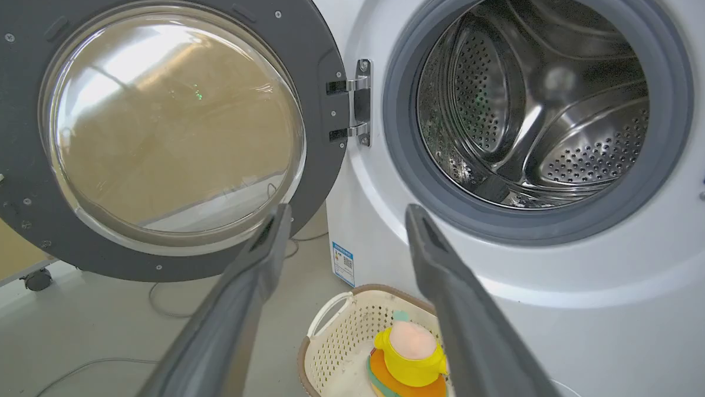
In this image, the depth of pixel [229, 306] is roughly 68 mm.
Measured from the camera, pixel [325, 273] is 817 mm away.
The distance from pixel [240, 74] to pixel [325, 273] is 602 mm.
